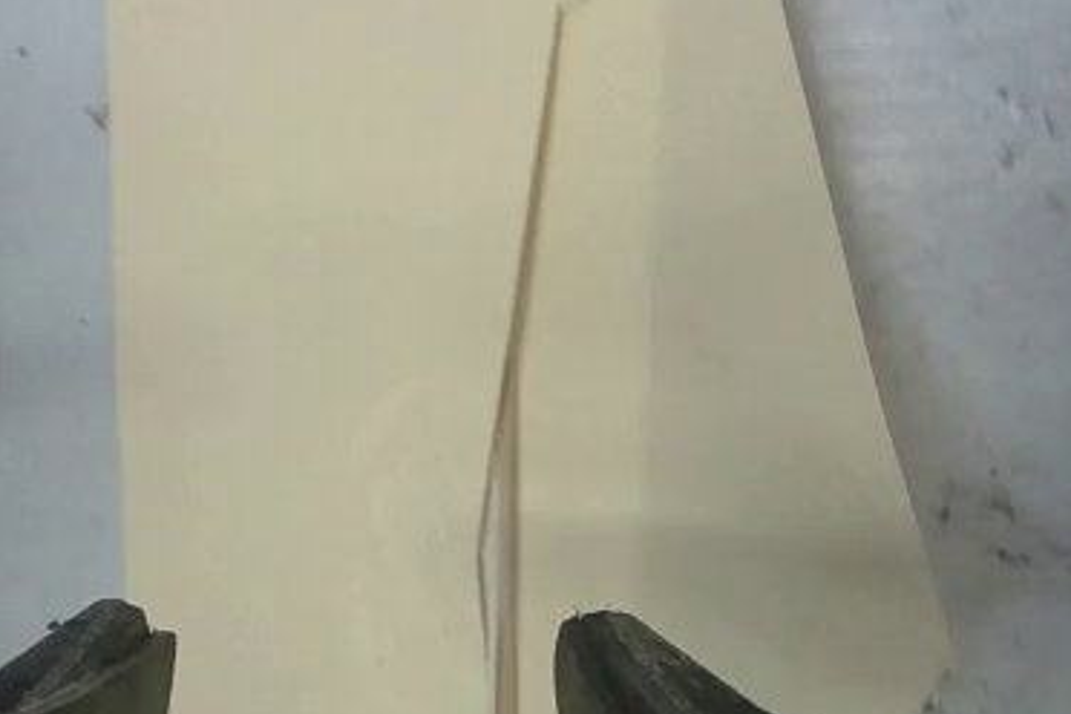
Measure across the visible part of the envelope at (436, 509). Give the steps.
Physical size ≈ 15.4 cm
Endpoints: (125, 519), (905, 494)
Apparent size = √((905 − 125)² + (519 − 494)²) = 780 px
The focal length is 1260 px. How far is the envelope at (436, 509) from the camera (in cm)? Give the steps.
Distance from the camera = focal length × physical size ÷ apparent size = 1260 × 15.4 ÷ 780 = 24.9 cm
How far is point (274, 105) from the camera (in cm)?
23.8
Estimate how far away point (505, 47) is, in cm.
21.7
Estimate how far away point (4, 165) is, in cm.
26.7
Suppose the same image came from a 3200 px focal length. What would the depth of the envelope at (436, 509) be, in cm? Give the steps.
Distance from the camera = focal length × physical size ÷ apparent size = 3200 × 15.4 ÷ 780 = 63.2 cm
